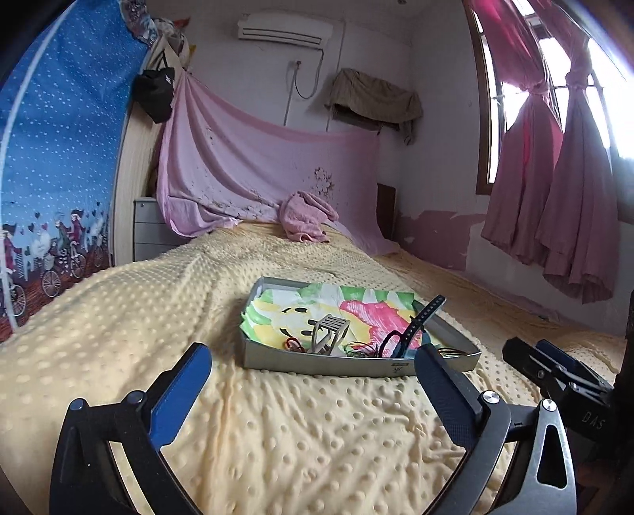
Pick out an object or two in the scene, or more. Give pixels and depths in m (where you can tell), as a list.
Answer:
- yellow bedspread (277, 435): 0.171 m
- grey watch band (328, 332)
- pink towel (305, 218): 1.321 m
- shallow grey tray (317, 363): 0.249 m
- dark blue-black watch strap (415, 323): 0.283 m

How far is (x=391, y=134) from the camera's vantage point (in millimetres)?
1759

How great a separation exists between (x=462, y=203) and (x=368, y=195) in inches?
30.58

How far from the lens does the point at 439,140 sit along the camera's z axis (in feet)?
4.532

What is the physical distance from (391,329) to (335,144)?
1.710 m

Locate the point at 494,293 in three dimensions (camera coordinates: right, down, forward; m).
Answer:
(0.840, 0.079, 0.903)

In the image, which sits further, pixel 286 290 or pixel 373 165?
pixel 373 165

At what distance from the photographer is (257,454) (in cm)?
14.9

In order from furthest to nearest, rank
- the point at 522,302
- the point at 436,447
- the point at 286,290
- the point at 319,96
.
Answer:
the point at 319,96, the point at 522,302, the point at 286,290, the point at 436,447

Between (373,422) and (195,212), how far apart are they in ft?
4.387

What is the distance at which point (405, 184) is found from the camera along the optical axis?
5.959 ft

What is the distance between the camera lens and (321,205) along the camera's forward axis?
1.461 metres

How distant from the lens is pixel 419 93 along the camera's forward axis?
1517mm

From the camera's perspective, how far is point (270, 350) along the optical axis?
0.780 feet

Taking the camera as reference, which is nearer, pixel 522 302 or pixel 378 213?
pixel 522 302

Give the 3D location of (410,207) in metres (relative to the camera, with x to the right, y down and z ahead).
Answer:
(0.761, -0.539, 1.754)

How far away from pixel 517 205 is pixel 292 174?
4.741ft

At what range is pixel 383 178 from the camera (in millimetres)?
1859
